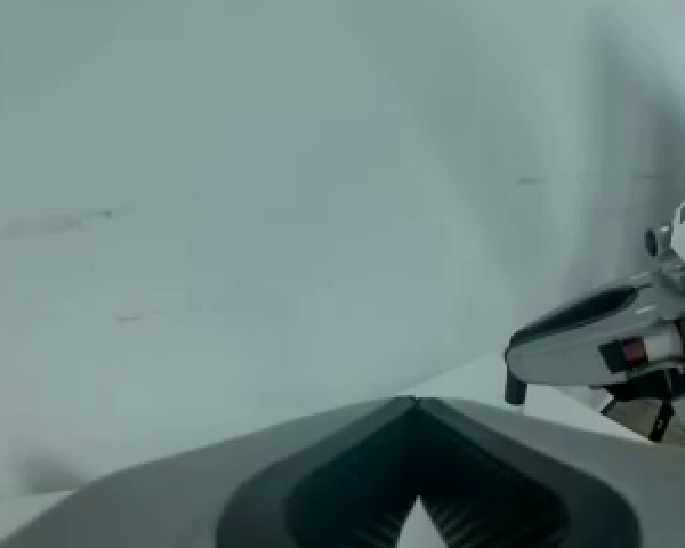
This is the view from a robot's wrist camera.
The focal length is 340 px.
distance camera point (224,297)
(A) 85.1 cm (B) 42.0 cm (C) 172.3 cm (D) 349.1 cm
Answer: (B)
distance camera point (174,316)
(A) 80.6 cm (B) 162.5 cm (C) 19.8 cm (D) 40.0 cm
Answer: (D)
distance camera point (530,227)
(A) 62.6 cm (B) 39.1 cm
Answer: (A)
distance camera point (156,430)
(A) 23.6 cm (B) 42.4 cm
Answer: (B)
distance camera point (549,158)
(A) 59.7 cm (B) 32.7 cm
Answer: (A)
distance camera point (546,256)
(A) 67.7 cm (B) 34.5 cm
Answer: (A)
